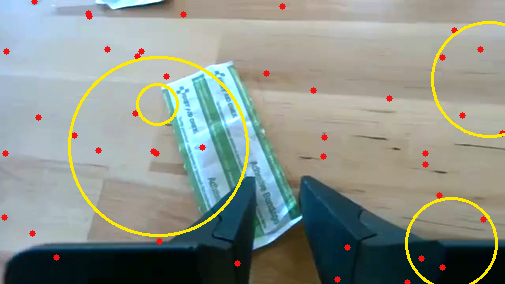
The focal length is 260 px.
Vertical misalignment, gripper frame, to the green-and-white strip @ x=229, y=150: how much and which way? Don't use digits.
Up by eleven millimetres
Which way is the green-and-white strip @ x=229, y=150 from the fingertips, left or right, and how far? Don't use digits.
Left by twenty-three millimetres
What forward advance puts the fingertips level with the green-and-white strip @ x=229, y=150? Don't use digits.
Twelve millimetres
